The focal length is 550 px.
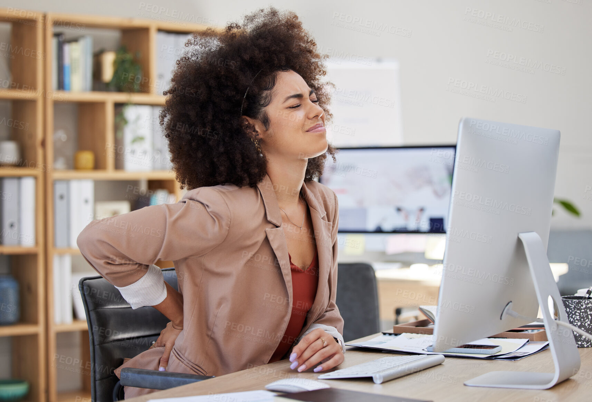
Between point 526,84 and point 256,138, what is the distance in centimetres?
257

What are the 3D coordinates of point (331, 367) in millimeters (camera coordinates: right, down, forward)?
(76, 361, 1189)

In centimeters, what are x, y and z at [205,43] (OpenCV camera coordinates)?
(-27, -47, 164)

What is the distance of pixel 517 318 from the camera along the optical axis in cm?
114

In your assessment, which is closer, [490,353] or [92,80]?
[490,353]

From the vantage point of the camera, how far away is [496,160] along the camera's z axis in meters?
1.03

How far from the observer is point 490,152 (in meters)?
1.02

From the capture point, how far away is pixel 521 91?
3.50m

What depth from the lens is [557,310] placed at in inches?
43.4

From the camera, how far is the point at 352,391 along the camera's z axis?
980 mm

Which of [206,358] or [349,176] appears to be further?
[349,176]

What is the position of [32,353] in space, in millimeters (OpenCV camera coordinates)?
(-1430, 833, 2988)

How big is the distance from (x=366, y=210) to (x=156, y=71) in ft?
4.86

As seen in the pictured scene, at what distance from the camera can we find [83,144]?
3328 millimetres

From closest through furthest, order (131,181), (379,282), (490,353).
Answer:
1. (490,353)
2. (379,282)
3. (131,181)

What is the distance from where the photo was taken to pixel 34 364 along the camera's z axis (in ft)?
9.75

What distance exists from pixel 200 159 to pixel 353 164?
1514mm

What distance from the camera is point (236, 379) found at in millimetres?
1084

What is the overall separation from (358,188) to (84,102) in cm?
172

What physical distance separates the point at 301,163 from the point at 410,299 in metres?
1.63

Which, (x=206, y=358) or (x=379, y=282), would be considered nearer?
(x=206, y=358)

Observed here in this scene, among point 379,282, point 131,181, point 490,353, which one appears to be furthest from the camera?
point 131,181

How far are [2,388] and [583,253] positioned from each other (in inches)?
130
